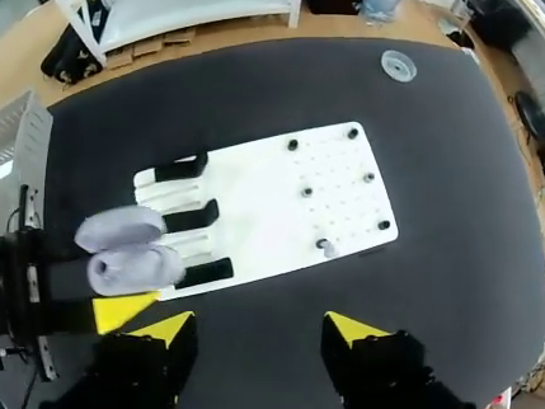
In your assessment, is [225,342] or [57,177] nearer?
[225,342]

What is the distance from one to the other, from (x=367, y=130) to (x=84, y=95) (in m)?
0.449

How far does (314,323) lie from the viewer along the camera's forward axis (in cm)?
27.9

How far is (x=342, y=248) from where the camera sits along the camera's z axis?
294 mm

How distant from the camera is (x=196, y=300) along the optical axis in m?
0.279

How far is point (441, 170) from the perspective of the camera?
0.330 meters

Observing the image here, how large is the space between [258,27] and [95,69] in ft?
3.202

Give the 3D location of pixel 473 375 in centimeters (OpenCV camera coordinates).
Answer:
(31.2, 25.5, 26.0)

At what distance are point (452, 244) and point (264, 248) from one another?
0.257 m

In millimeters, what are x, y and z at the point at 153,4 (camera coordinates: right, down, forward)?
(-707, -1231, 1170)

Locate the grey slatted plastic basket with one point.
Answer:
(31, 135)

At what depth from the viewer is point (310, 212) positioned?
302 millimetres

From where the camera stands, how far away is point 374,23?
1.354 m

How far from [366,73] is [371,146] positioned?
133mm

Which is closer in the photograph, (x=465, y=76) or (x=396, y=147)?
(x=396, y=147)

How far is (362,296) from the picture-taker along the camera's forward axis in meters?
0.288

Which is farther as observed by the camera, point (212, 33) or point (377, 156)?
point (212, 33)

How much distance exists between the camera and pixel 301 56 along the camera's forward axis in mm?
365
